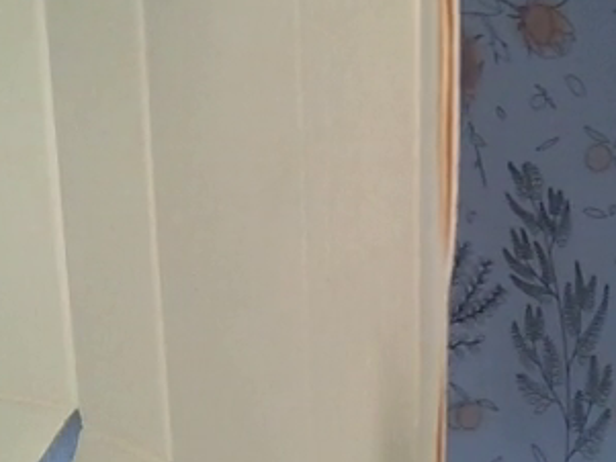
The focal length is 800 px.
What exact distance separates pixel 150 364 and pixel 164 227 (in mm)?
32

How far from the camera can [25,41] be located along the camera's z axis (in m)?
0.200

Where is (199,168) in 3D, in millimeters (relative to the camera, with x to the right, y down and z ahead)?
(-21, -12, 166)

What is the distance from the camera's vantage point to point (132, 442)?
18.9 cm

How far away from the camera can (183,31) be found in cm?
16.7

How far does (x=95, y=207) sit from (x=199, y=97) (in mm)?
46

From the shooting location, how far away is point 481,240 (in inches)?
10.48

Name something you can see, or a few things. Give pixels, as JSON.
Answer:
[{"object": "paper box", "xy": [246, 152]}]

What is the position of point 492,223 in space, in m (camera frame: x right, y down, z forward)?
(0.062, -0.002, 0.266)

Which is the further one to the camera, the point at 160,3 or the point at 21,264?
the point at 21,264

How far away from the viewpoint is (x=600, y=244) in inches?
10.48

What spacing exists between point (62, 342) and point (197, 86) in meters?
0.080

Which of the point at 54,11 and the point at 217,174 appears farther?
the point at 54,11

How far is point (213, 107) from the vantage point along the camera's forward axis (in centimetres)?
16.0

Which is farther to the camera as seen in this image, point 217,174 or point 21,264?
point 21,264

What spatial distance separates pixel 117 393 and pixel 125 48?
7.9cm

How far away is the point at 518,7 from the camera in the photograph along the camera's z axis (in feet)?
0.862

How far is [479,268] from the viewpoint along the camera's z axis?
0.875ft
